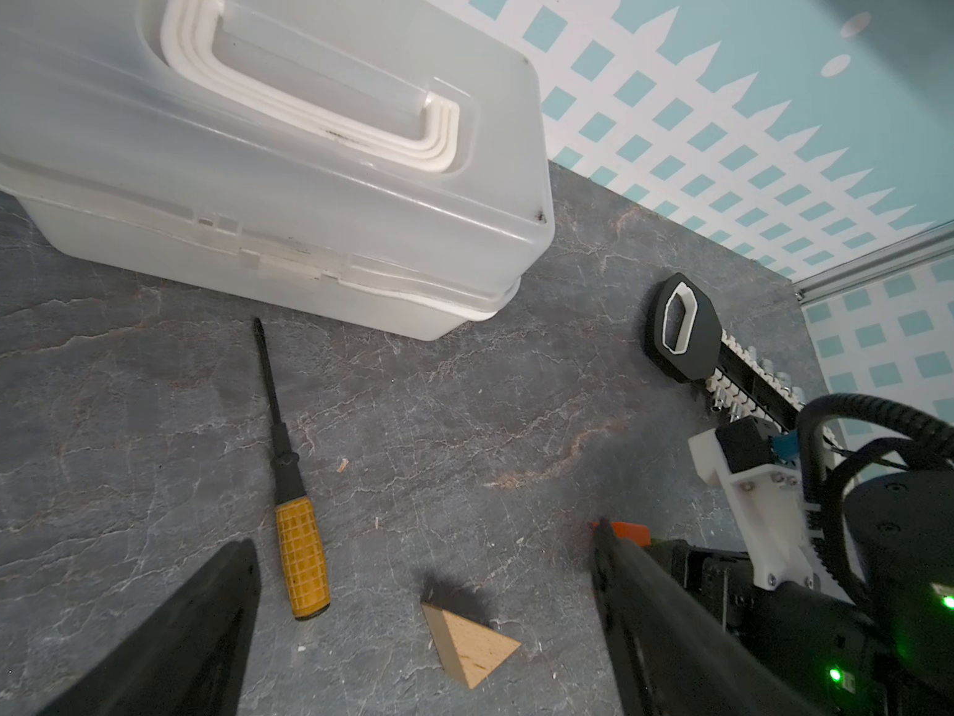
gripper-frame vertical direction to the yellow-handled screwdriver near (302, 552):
down
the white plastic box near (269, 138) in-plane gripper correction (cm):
5.9 to the left, then 7.9 up
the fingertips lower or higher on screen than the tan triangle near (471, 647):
higher
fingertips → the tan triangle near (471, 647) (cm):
18.0
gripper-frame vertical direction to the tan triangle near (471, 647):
down
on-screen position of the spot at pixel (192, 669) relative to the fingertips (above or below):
below
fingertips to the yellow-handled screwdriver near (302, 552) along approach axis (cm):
8.4
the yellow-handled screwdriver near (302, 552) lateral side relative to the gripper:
left
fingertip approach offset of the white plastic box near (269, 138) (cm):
11.6
